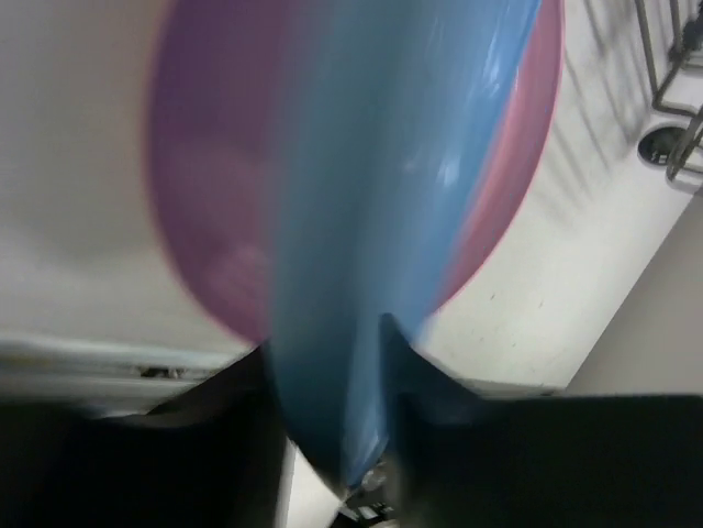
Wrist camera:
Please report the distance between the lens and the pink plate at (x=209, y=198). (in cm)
It's roughly 15 cm from the lens.

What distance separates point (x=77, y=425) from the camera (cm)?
About 3 cm from the camera.

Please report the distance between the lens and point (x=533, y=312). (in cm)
40 cm from the camera.

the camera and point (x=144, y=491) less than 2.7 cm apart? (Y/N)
N

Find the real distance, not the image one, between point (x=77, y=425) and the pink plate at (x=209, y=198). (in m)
~0.13 m

